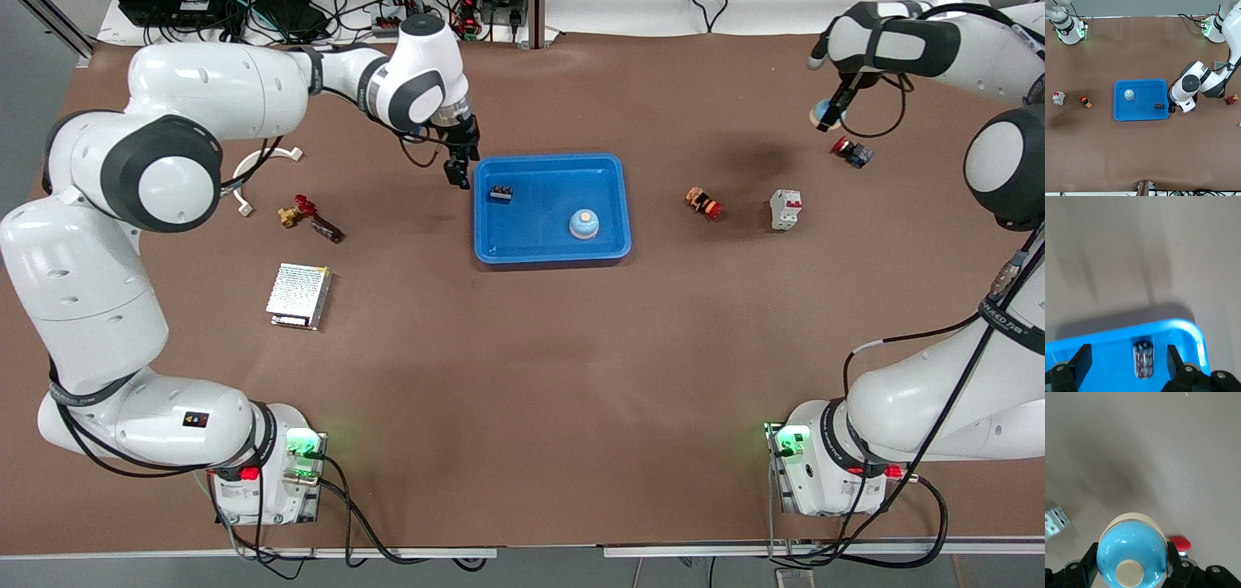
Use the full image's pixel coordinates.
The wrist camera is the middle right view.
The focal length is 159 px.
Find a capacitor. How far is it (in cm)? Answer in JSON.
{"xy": [1143, 357], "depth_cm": 21.5}
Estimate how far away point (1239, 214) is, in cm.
18.7
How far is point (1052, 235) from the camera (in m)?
0.215
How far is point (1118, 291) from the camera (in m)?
0.227
